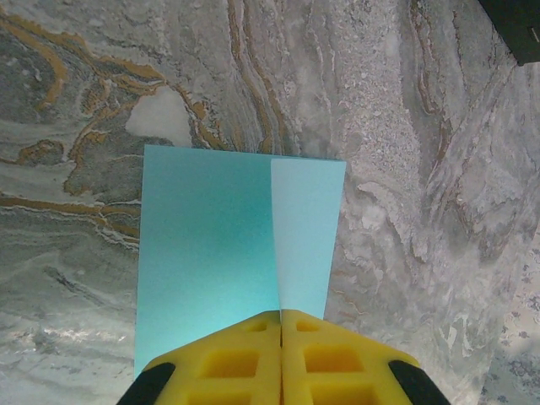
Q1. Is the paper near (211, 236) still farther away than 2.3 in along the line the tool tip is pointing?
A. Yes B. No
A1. B

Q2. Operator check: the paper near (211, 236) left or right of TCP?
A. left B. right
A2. A

